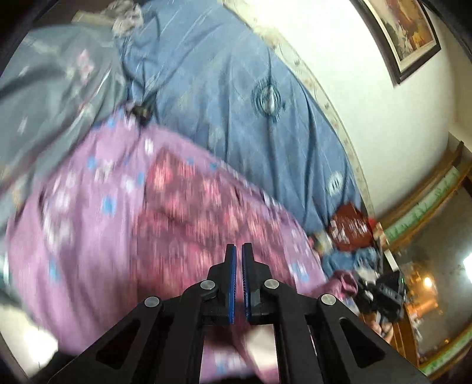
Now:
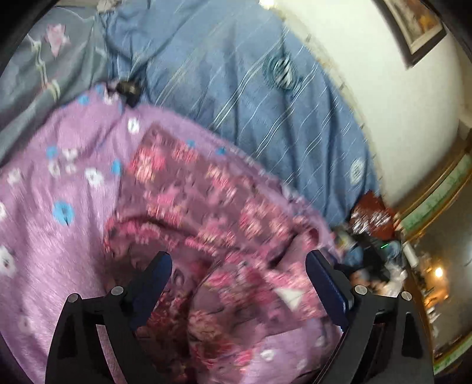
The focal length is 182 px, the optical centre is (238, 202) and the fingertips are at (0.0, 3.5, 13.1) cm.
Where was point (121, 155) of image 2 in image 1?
[144, 169]
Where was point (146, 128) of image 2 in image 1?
[158, 148]
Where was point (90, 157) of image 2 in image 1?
[121, 168]
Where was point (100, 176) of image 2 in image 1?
[131, 181]
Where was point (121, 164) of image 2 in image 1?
[145, 175]
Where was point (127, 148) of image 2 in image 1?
[147, 163]
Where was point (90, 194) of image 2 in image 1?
[127, 194]
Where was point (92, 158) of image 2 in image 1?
[124, 169]
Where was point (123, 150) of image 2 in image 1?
[145, 165]
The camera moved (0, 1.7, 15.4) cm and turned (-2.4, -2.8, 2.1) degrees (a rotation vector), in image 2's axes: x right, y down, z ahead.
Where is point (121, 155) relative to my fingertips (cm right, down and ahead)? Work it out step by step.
Same point in image 1: (144, 169)
Lens distortion: too large to triangulate
Depth ≈ 19.6 cm
Right of the camera ≈ -15.2 cm
Down from the camera ≈ -6.0 cm
From the fingertips = (right, down, depth) - fingertips = (-15.2, -6.0, 19.6) - (0.0, 3.5, 13.1) = (-15.2, -9.5, 6.5) cm
Between the fingers? no
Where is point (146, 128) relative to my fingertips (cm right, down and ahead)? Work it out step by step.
Same point in image 1: (158, 148)
Lens distortion: too large to triangulate
Depth ≈ 24.9 cm
Right of the camera ≈ -14.8 cm
Down from the camera ≈ -11.9 cm
From the fingertips = (right, down, depth) - fingertips = (-14.8, -11.9, 24.9) - (0.0, 3.5, 13.1) = (-14.8, -15.4, 11.8) cm
Between the fingers? no
